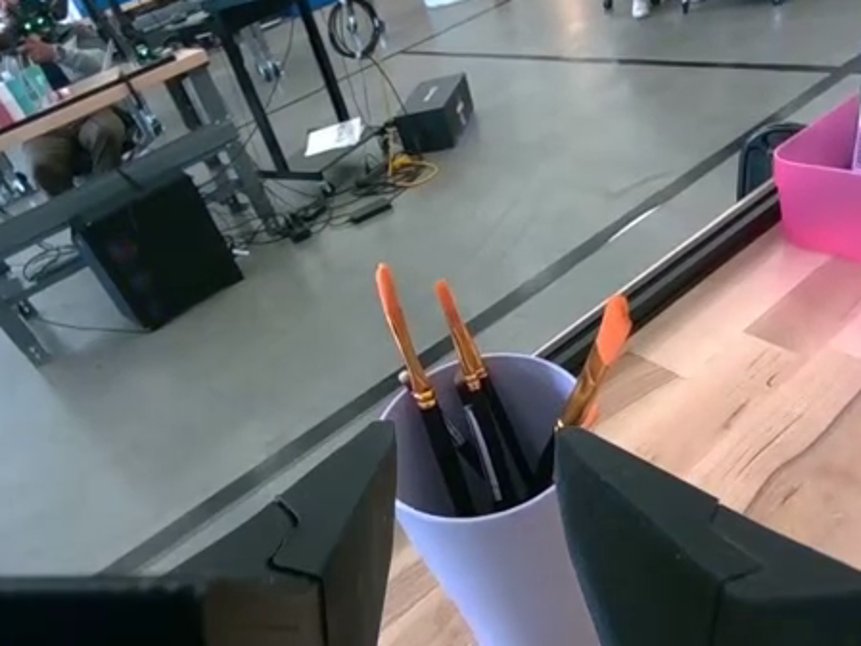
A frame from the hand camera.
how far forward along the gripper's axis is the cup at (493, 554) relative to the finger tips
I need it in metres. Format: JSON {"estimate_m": 0.065}
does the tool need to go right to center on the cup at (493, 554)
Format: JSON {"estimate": true}
